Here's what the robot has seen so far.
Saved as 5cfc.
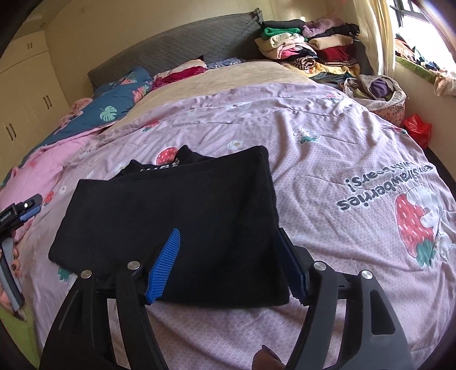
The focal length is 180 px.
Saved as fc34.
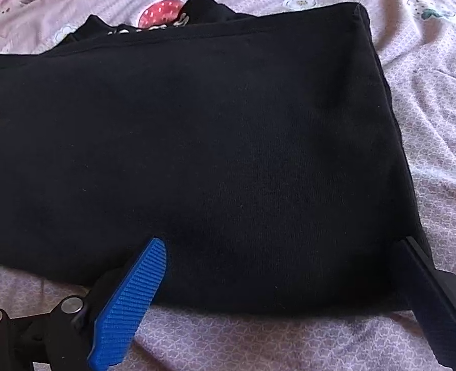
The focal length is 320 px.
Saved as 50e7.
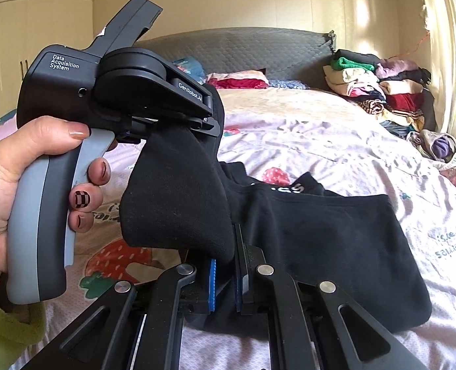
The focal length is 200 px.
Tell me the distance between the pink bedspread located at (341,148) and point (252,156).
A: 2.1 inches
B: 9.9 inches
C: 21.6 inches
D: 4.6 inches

B

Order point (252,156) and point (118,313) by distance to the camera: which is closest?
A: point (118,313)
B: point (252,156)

A

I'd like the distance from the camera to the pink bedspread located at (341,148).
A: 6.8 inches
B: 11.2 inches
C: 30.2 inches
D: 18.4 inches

D

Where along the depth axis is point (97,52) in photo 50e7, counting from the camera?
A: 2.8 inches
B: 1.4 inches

A

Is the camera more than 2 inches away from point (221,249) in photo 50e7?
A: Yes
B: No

A

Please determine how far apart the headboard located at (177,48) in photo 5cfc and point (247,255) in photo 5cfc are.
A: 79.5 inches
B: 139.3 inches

A

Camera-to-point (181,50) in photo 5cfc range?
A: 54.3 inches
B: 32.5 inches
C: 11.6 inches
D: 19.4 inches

A

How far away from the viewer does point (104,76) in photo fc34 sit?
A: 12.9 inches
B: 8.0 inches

B

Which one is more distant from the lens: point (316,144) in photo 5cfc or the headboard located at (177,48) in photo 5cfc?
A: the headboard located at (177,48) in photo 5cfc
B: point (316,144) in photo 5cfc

A

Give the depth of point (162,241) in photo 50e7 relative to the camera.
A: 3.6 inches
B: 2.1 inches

A

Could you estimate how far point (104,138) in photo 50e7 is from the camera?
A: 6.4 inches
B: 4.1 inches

B

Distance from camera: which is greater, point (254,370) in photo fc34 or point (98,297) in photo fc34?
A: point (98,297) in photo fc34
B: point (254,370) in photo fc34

B

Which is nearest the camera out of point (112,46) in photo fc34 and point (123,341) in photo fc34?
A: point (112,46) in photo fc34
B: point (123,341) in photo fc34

B

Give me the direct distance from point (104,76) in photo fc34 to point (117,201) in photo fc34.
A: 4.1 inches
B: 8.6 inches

A

